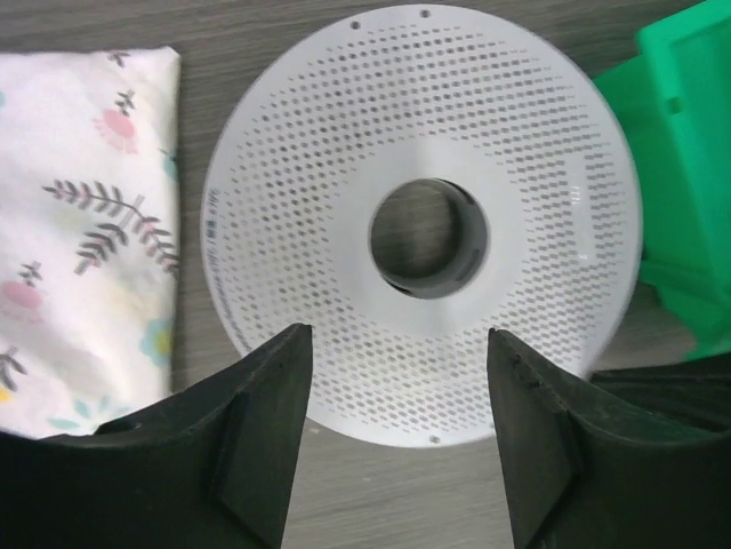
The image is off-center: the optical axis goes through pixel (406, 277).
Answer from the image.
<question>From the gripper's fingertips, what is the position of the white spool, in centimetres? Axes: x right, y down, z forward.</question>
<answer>[0.9, -9.7, 6.0]</answer>
